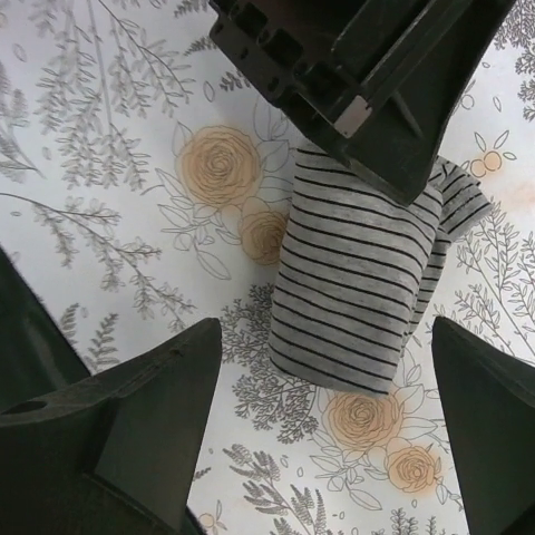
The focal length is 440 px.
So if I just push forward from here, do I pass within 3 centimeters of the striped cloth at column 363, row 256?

Yes

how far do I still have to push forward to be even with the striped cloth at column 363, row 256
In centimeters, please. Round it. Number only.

3

